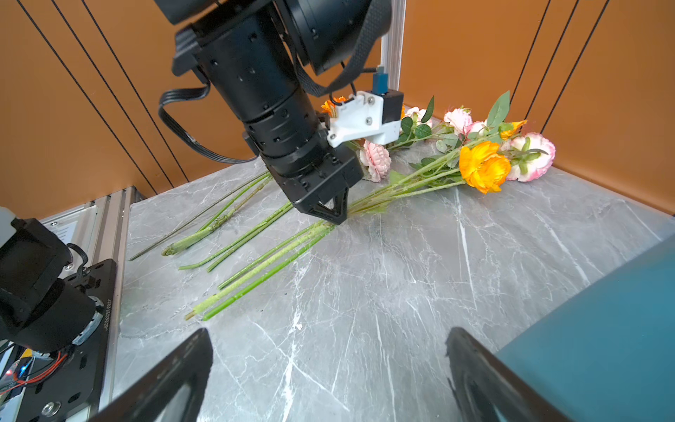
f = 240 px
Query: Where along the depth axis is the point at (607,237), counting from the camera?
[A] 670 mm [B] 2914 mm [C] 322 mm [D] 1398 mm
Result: C
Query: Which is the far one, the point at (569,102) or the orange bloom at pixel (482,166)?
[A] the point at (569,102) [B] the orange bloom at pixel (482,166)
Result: A
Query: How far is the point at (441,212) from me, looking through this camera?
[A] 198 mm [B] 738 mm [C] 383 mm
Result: C
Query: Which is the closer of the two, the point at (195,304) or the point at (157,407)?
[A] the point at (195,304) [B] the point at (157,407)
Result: B
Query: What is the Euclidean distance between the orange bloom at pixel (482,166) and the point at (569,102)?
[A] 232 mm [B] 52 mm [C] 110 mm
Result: A
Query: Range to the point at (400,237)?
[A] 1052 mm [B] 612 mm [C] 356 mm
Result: C
